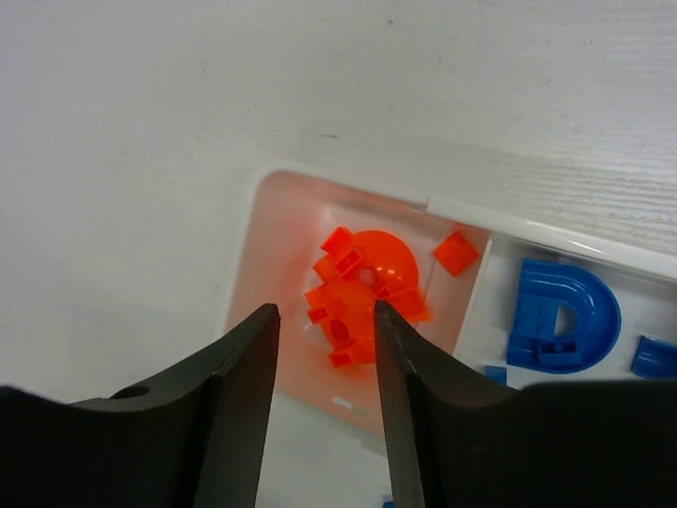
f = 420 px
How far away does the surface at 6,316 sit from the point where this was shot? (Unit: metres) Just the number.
0.336

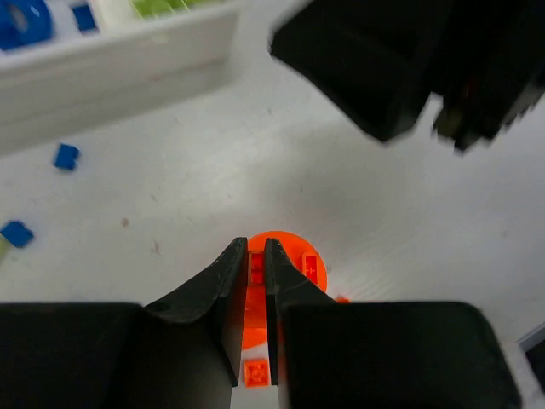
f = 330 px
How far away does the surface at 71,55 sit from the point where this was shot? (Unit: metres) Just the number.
0.174

